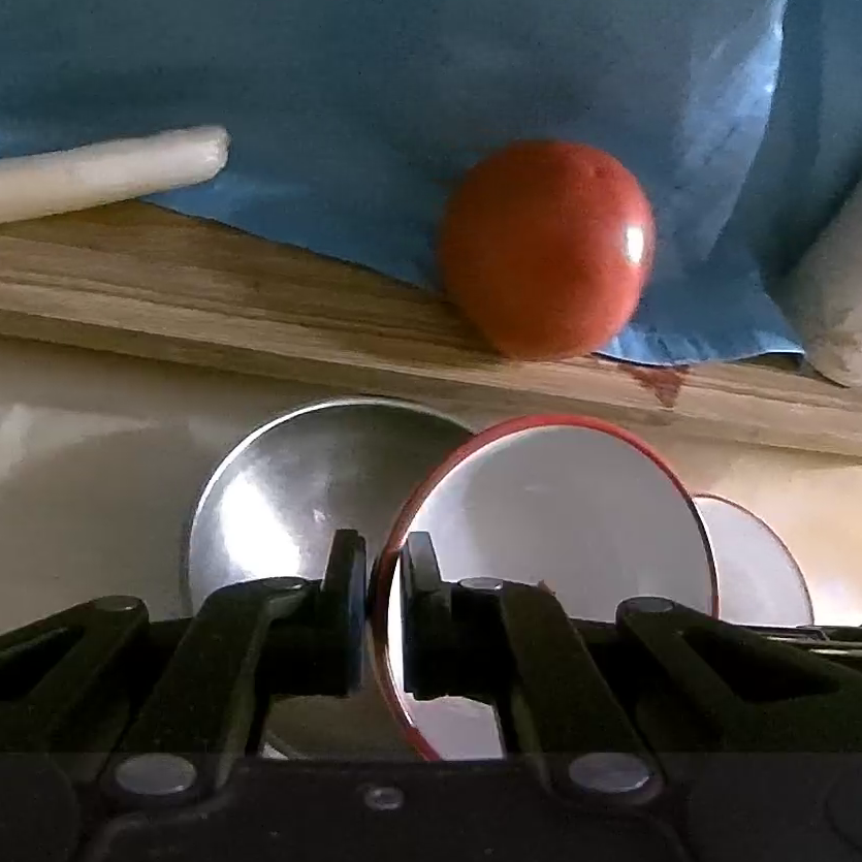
> Quick check: is the red tomato at (549,229) too wide for fingers that open to 0.2 m? True or false?
false
> In the wrist camera image, does the red tomato at (549,229) need to be moved right or left to be at the steel bowl at (325,467)?
left
> From what you can see on screen, is the steel bowl at (325,467) up or down from the red tomato at (549,229)?
down
